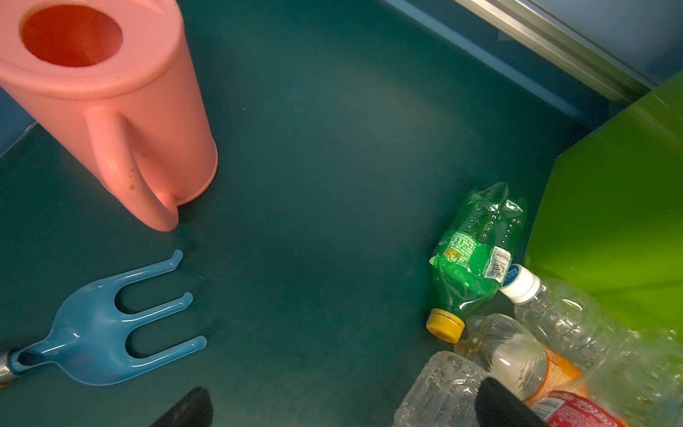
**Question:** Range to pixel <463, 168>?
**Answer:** 0.334m

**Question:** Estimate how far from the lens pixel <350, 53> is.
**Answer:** 0.352m

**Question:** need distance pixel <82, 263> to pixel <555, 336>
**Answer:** 0.399m

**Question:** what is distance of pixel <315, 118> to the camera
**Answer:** 0.301m

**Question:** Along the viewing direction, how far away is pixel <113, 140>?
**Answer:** 0.132m

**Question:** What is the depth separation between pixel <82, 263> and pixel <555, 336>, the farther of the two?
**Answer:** 0.036m

